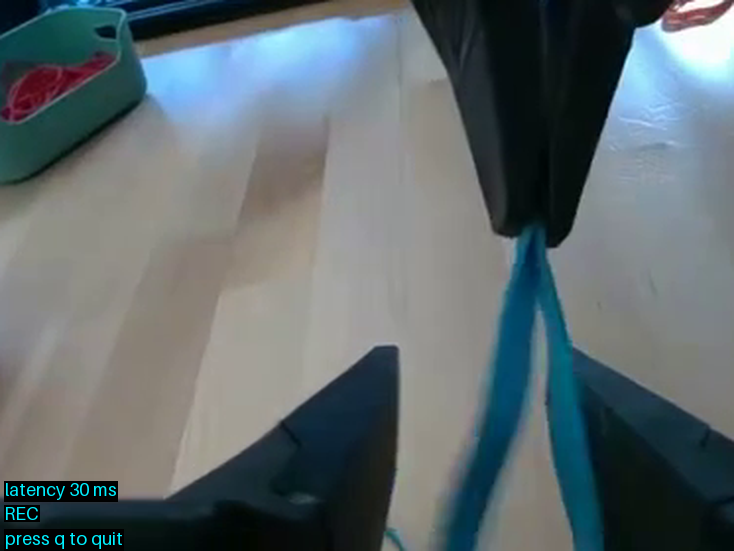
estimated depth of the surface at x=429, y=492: 8.4 in
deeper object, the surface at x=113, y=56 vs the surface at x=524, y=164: the surface at x=113, y=56
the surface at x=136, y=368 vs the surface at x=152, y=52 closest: the surface at x=136, y=368
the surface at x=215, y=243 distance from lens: 13.5 in
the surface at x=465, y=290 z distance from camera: 10.8 in
